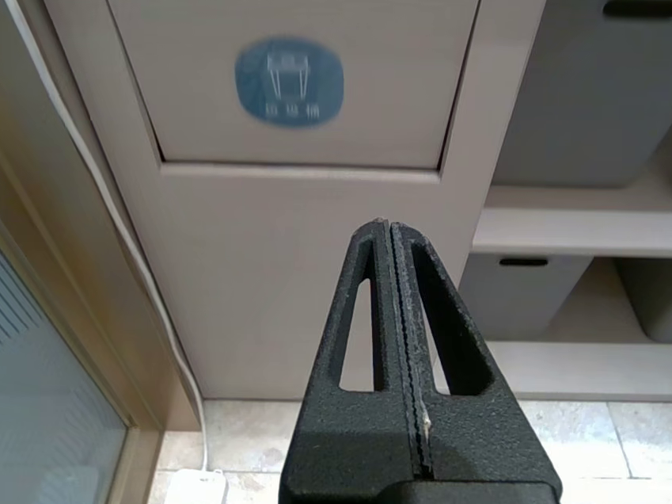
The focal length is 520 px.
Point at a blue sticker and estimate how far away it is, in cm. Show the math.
Position in the image: (289, 70)
Opposite edges: (236, 82), (343, 82)
Span in pixels = 343 - 236 = 107 px
True span ~ 10.2 cm
Depth = focal length * true span / span in pixels = 520 * 10.2 / 107 = 49.6 cm
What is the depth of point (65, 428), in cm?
66.7
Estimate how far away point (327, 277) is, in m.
0.710
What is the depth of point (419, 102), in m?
0.508
